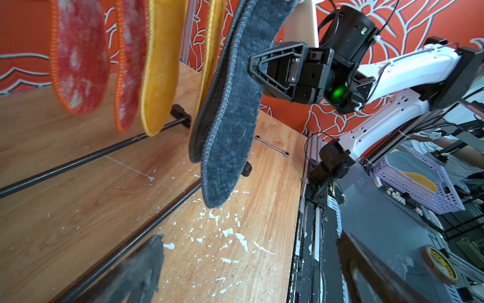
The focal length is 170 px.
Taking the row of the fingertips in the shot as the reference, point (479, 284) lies below it.
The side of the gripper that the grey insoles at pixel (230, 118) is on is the left.
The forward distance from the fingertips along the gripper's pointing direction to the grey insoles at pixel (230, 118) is 0.124 m.
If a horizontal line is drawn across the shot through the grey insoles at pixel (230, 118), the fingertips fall below it.
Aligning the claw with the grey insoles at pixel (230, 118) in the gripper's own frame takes 0.016 m to the left and 0.027 m up.
